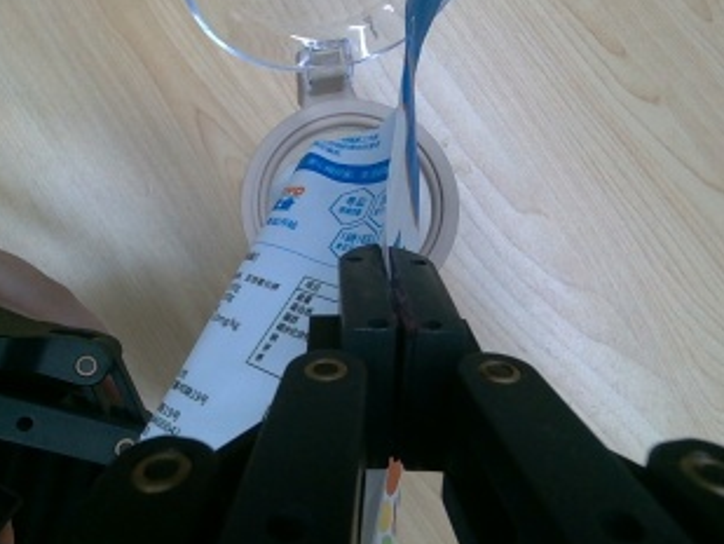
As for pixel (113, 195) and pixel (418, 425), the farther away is pixel (113, 195).
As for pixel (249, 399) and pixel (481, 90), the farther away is pixel (481, 90).
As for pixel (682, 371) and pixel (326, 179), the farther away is pixel (682, 371).
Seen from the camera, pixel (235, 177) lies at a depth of 0.27 m.
